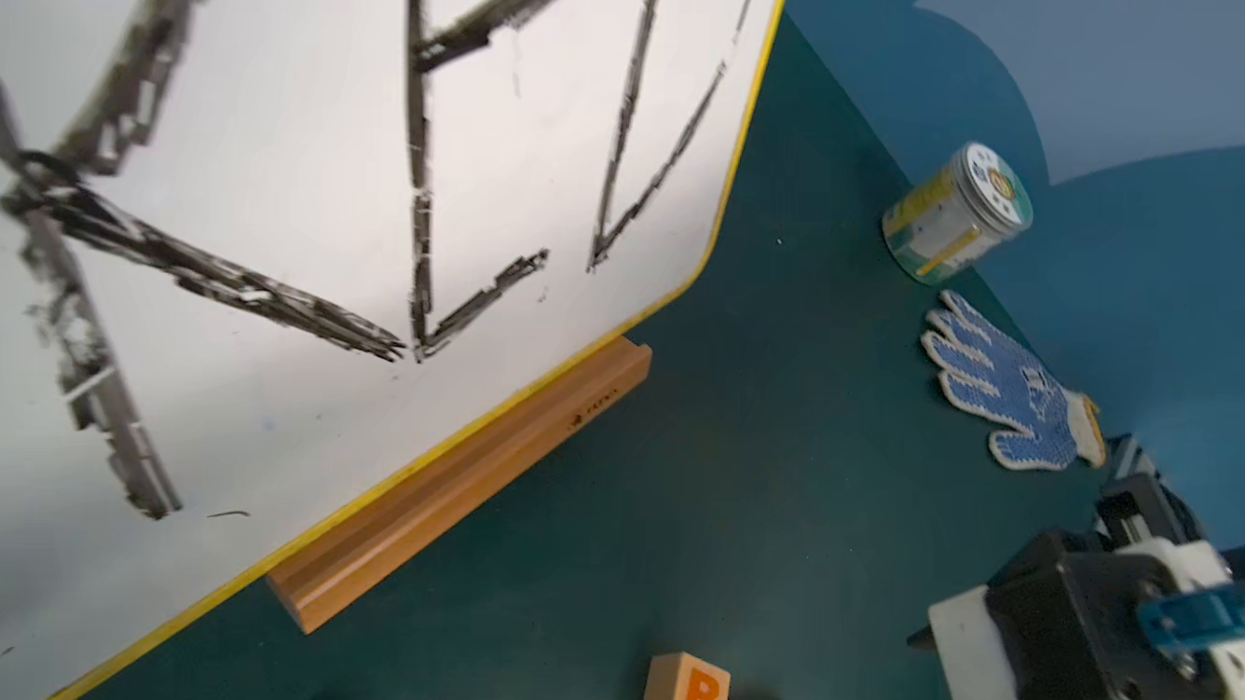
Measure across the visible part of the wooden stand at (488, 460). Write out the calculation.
Actual span ≈ 18.0 cm
Edges: (285, 604), (649, 347)
Span in the image = √((649 - 285)² + (604 - 347)²) = 446 px
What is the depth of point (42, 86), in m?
0.10
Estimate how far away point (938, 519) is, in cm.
45.1
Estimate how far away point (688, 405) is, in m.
0.38
